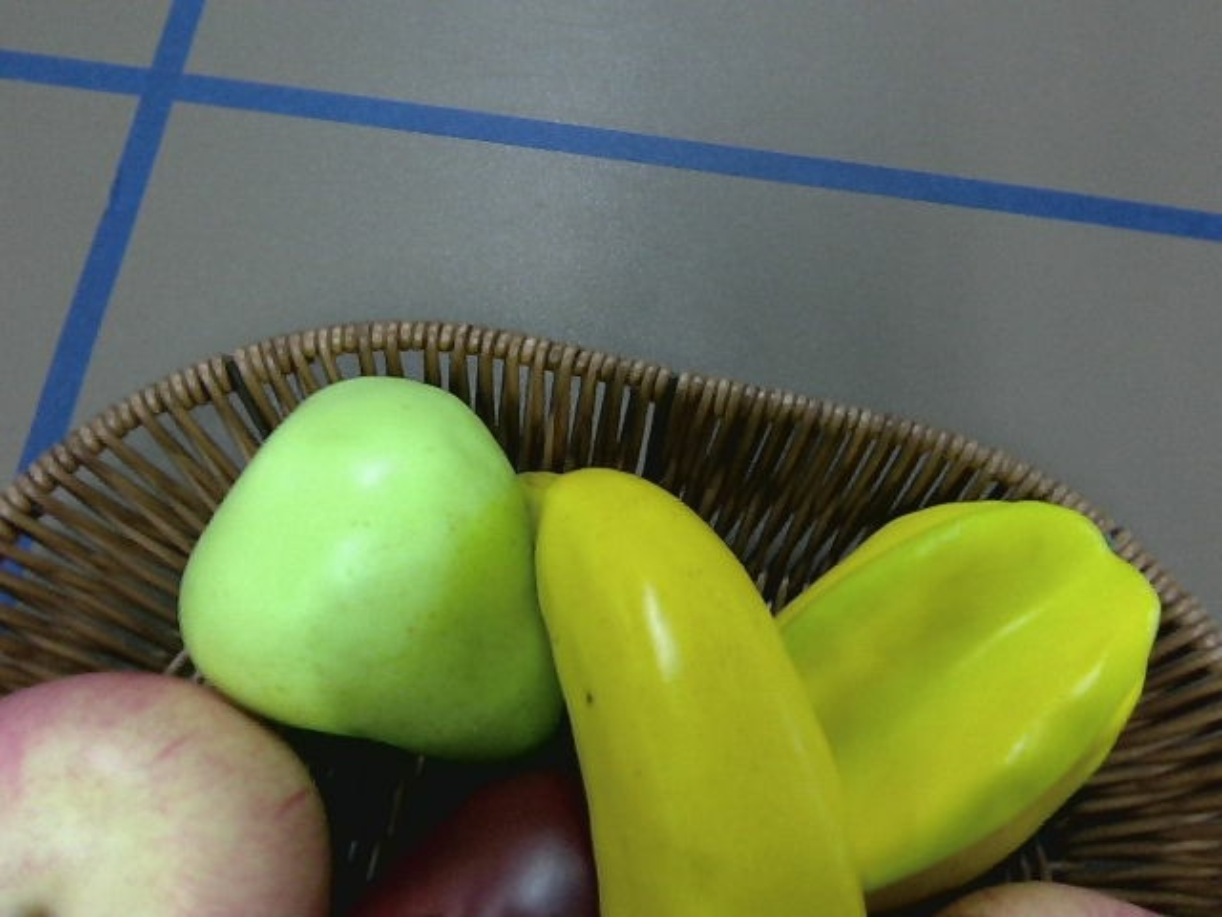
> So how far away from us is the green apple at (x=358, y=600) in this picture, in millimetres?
157 mm
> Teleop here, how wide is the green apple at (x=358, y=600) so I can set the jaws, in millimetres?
67 mm
